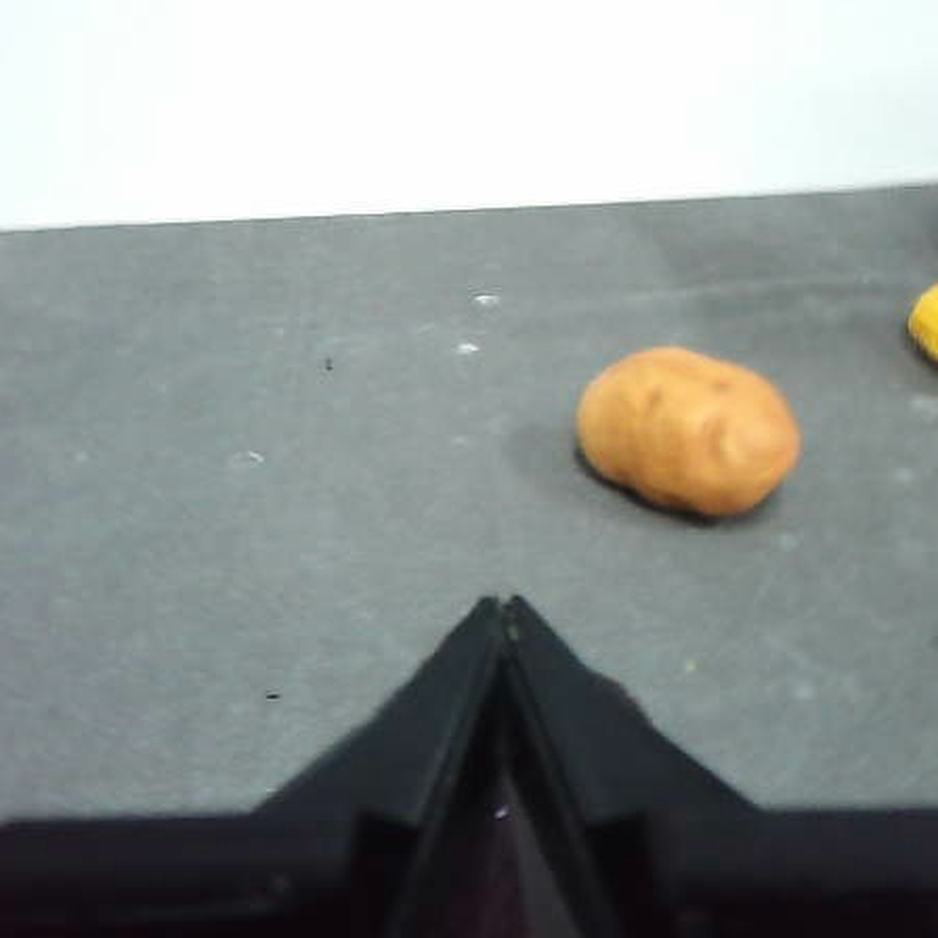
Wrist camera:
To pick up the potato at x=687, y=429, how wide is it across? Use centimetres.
About 6 cm.
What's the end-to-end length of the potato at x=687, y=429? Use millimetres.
It comes to about 89 mm.
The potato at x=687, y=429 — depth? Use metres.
I'd say 0.35 m.
